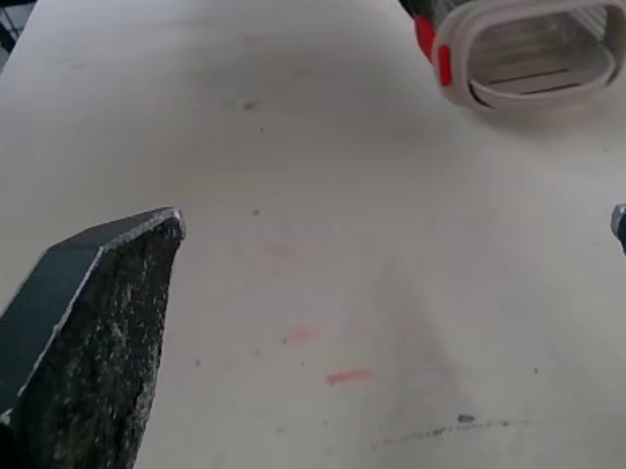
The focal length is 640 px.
Input: What is the direct line distance between the surface at <429, 413> and the surface at <502, 280>? Reply in plain English.
Output: About 0.053 metres, straight-line.
Input: Quick one: depth of the surface at <429, 413>? Reply in plain English.
Output: It's about 0.156 metres away.
Input: Camera-to-surface at <486, 426> range? Reply in plain English.
Output: That's 0.152 metres.
Input: the surface at <502, 280> further than 0.095 metres from cam
Output: yes
Input: Estimate the true distance between the surface at <486, 426> and the surface at <445, 359>. Reply in plain English.
Output: Just about 0.021 metres.
Input: Give the range difference of the surface at <419, 225> relative to the surface at <445, 359>. Reply in plain English.
Output: Just about 0.042 metres.
Input: Compare the depth of the surface at <12, 104> and the surface at <241, 325>. Which is farther? Reply in plain English.
Output: Probably the surface at <12, 104>.
